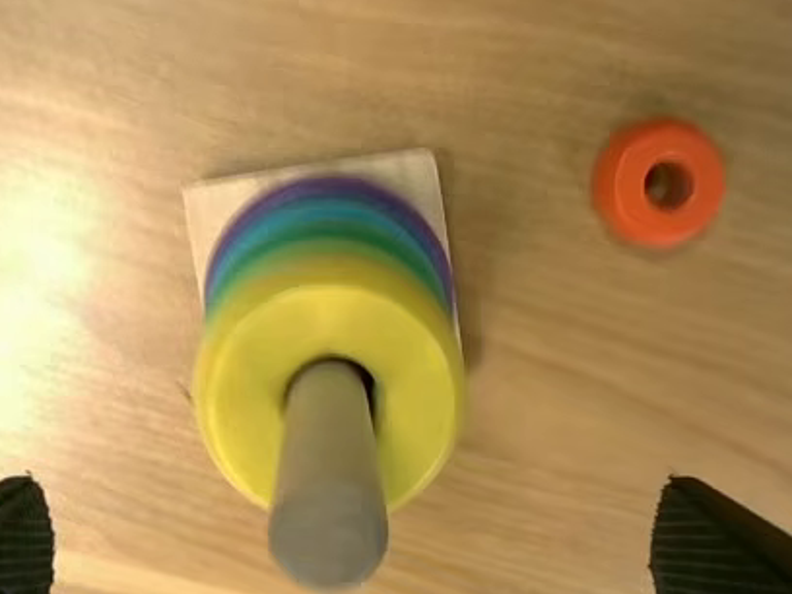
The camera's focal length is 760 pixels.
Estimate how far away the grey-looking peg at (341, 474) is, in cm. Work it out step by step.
Physical size ≈ 1.3 cm
Opposite edges: (278, 474), (379, 474)
Apparent size = 379 − 278 = 101 px
Distance = focal length × physical size / apparent size = 760 × 1.3 / 101 = 9.8 cm
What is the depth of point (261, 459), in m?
0.131
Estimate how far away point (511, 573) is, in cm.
28.7
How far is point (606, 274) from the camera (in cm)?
27.3
